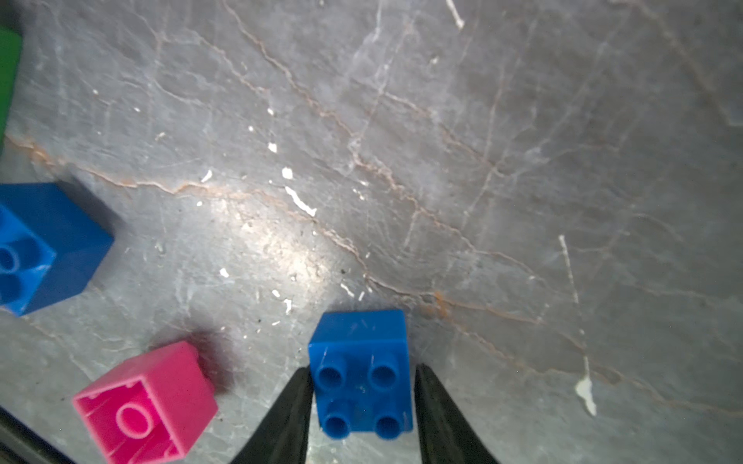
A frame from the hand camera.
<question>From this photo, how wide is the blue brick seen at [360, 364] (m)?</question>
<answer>That'd be about 0.031 metres.</answer>
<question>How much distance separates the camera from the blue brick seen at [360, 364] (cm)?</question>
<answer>The camera is 8.3 centimetres from the blue brick seen at [360, 364].</answer>
